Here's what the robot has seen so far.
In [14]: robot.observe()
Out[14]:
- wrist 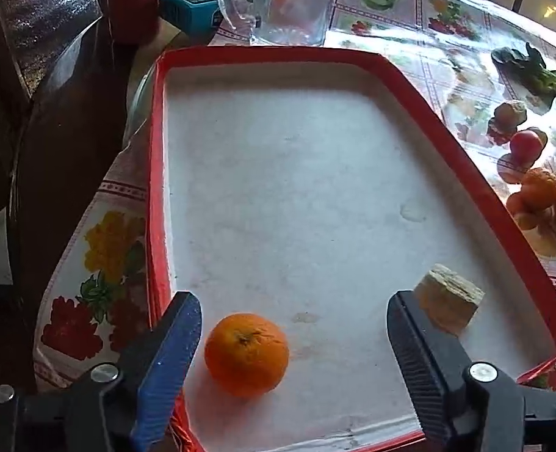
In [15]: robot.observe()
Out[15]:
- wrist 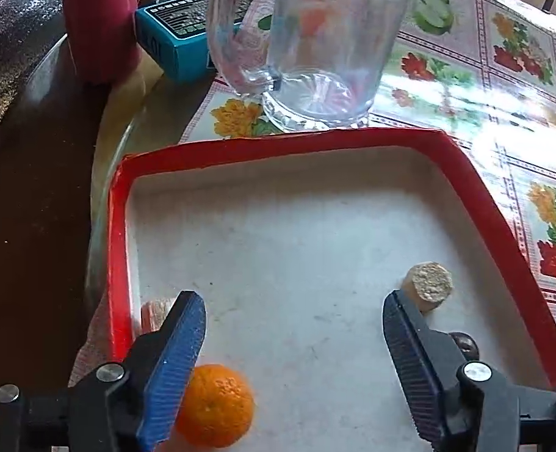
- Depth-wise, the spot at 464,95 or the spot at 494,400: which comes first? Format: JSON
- {"estimate": "spot at 494,400"}
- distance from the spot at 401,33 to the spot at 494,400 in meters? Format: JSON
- {"estimate_m": 0.35}
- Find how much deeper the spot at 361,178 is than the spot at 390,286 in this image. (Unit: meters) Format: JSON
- {"estimate_m": 0.03}
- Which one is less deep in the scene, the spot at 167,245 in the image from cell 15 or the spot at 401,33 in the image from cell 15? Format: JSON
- {"estimate": "spot at 167,245 in the image from cell 15"}
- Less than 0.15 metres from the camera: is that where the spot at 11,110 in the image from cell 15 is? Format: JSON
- {"estimate": false}
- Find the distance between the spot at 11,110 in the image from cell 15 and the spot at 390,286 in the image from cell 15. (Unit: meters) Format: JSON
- {"estimate_m": 0.36}
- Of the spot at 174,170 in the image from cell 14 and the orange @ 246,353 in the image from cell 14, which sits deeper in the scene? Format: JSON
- {"estimate": "spot at 174,170 in the image from cell 14"}
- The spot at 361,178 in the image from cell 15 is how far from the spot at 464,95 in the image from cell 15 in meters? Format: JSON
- {"estimate_m": 0.17}
